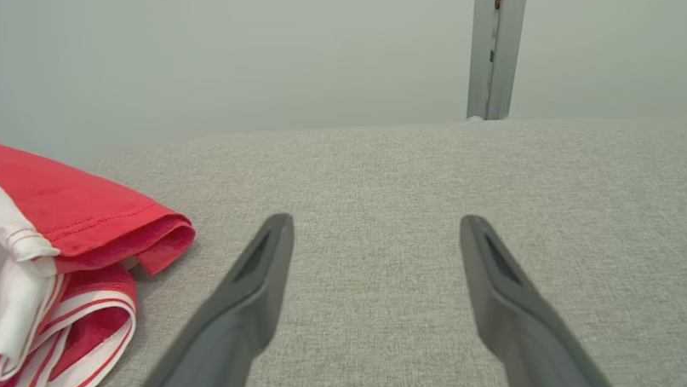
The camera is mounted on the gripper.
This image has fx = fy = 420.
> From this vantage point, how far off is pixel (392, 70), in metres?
Around 0.680 metres.
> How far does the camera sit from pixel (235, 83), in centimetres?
Estimated at 70.8 centimetres.
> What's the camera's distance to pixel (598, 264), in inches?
Its depth is about 9.1 inches.
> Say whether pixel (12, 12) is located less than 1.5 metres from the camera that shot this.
Yep.
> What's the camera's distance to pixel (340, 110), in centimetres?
Approximately 72.4 centimetres.
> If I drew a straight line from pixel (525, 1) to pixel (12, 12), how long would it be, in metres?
Straight line: 0.800 metres.
